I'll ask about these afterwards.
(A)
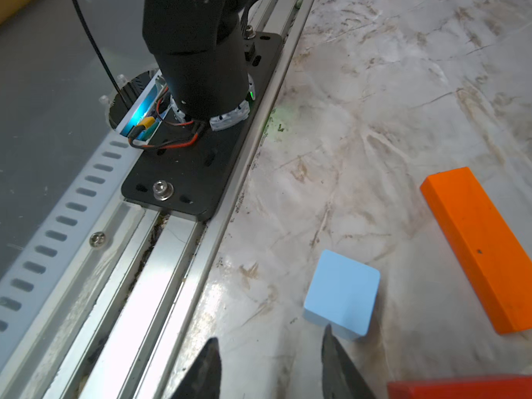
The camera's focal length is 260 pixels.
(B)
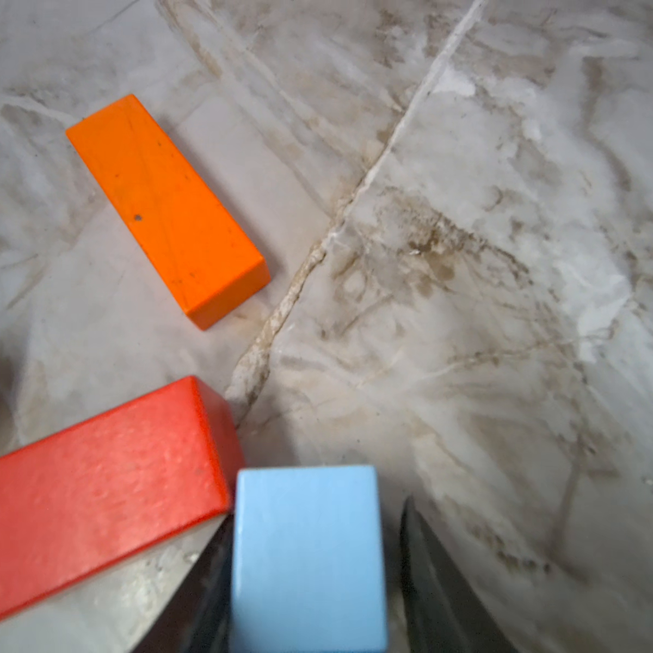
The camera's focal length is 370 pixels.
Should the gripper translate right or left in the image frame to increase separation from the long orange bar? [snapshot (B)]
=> right
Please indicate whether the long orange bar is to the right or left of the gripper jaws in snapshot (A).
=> right
